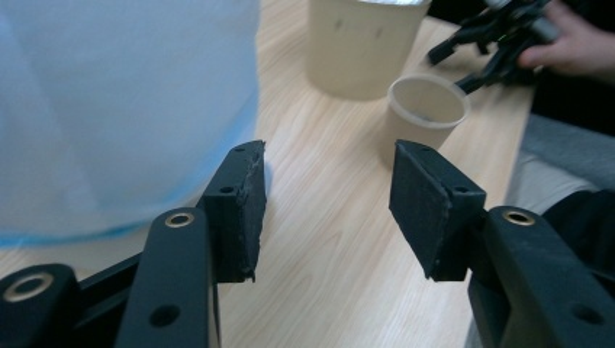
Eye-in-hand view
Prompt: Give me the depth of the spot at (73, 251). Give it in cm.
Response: 26.4 cm

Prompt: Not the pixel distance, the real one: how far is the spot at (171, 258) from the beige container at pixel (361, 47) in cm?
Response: 33.9 cm

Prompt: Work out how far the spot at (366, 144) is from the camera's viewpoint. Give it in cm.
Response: 36.8 cm

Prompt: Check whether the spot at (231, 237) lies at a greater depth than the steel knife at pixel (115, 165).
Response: Steel knife not visible

